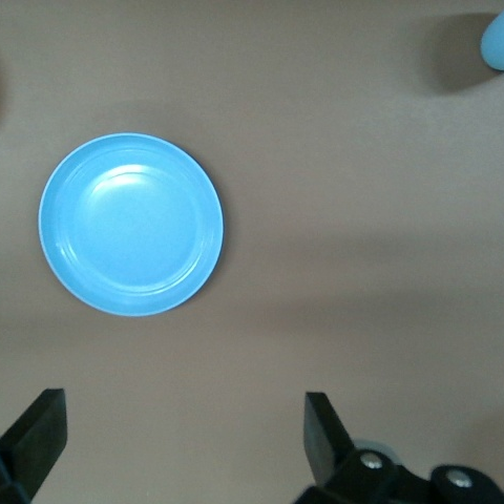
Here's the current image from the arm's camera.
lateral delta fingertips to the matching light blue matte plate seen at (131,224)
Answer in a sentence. The arm's lateral step to align the jaws with the matching light blue matte plate seen at (131,224) is 8 cm left.
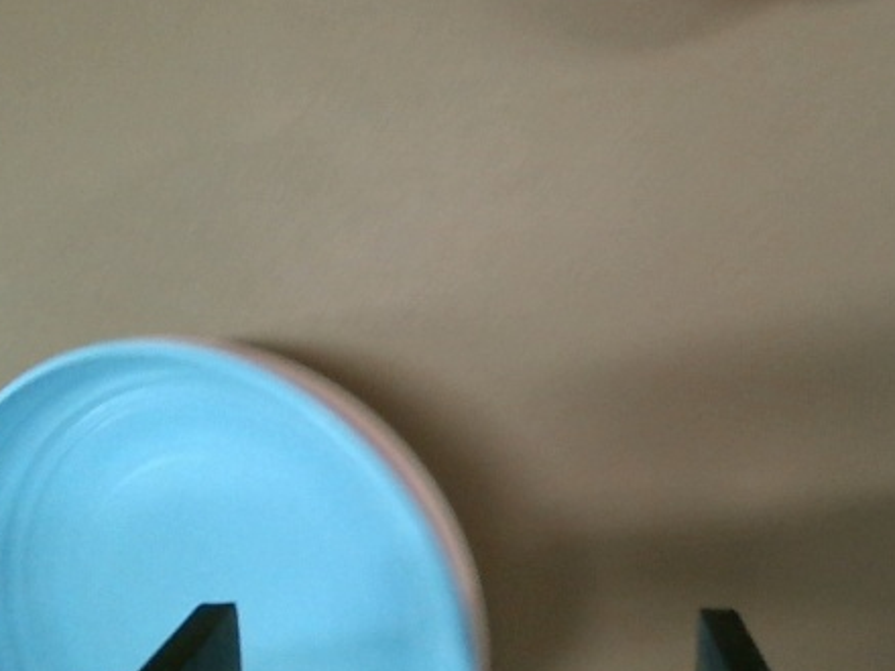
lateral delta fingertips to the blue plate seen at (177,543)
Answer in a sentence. The arm's lateral step to align the jaws with the blue plate seen at (177,543) is 11 cm left.
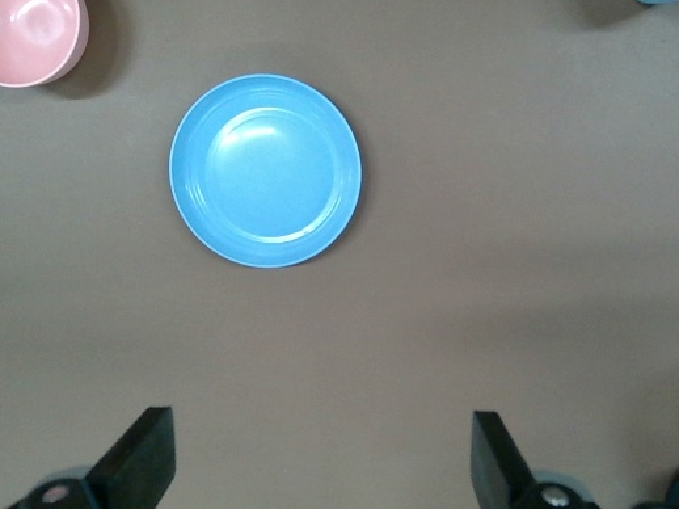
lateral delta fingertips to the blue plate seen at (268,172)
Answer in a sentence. The arm's lateral step to align the jaws with the blue plate seen at (268,172) is 8 cm left.
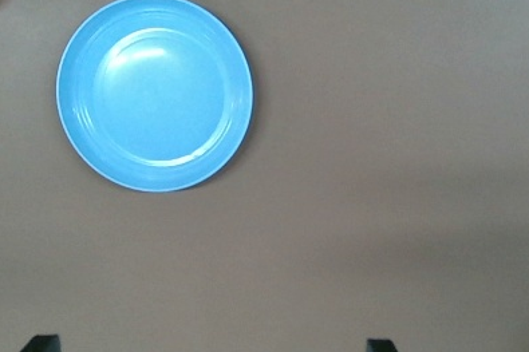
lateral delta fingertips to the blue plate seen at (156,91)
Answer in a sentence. The arm's lateral step to align the jaws with the blue plate seen at (156,91) is 9 cm left.
